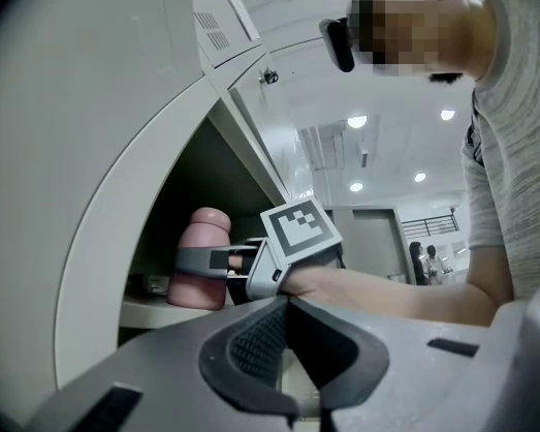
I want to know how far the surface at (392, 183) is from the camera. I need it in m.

roughly 4.830 meters

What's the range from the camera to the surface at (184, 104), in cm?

roughly 10.8 centimeters

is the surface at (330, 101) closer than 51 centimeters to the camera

no

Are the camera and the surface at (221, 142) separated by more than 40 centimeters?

no

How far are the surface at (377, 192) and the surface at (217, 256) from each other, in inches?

roughly 271.2 inches

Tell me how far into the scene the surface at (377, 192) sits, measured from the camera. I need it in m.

roughly 5.398 meters

